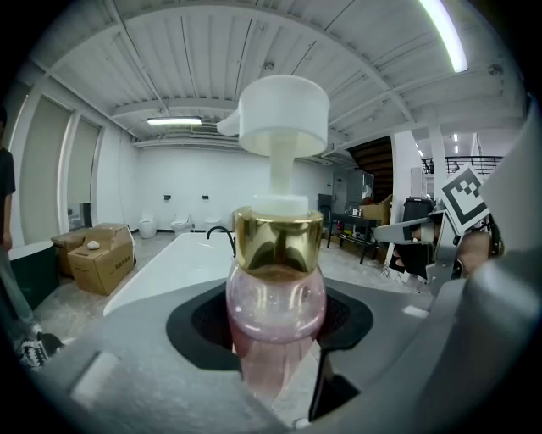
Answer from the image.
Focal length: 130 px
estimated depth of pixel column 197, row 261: 156.6 centimeters
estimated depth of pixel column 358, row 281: 155.8 centimeters
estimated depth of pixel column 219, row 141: 298.5 centimeters
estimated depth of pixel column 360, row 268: 195.8 centimeters
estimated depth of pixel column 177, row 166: 313.0 centimeters
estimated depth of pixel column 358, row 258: 234.0 centimeters
